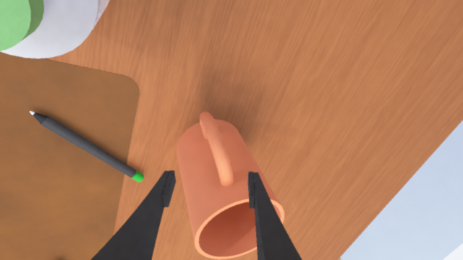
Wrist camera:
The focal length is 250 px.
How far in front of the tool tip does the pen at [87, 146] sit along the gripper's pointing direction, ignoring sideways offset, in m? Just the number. 0.08
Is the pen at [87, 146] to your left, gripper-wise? yes
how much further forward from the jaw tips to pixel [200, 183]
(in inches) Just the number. 2
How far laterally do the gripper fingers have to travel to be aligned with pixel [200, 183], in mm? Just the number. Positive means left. +14
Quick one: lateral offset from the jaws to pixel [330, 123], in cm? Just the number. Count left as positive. -13
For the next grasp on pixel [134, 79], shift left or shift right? left
